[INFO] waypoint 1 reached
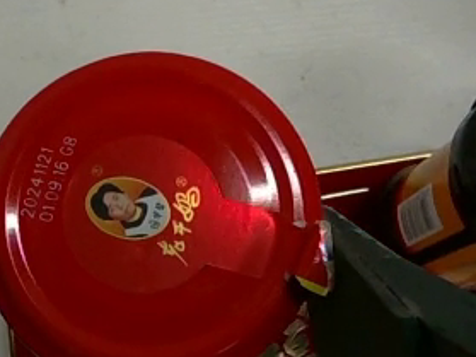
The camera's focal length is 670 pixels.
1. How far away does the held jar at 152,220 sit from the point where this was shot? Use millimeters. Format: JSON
{"value_mm": 126}
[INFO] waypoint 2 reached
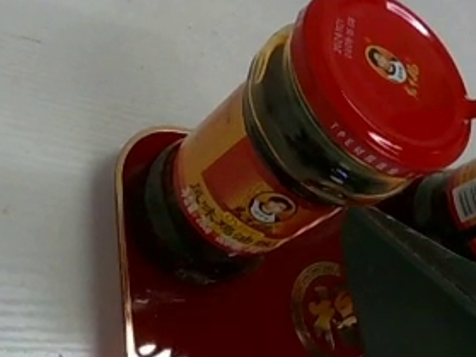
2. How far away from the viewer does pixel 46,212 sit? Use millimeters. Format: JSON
{"value_mm": 276}
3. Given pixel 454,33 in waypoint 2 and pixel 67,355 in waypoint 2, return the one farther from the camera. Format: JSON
{"value": "pixel 454,33 in waypoint 2"}
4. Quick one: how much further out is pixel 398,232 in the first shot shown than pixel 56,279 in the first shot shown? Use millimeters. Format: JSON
{"value_mm": 172}
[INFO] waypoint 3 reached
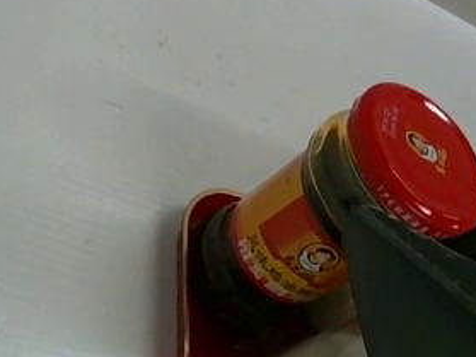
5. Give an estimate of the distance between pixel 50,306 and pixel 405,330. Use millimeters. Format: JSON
{"value_mm": 210}
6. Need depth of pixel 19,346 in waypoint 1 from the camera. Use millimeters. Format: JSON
{"value_mm": 281}
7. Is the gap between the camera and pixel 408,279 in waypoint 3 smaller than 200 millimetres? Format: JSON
{"value": true}
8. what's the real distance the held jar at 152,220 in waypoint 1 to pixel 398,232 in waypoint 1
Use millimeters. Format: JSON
{"value_mm": 187}
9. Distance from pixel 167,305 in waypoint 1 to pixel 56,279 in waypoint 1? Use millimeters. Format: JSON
{"value_mm": 21}
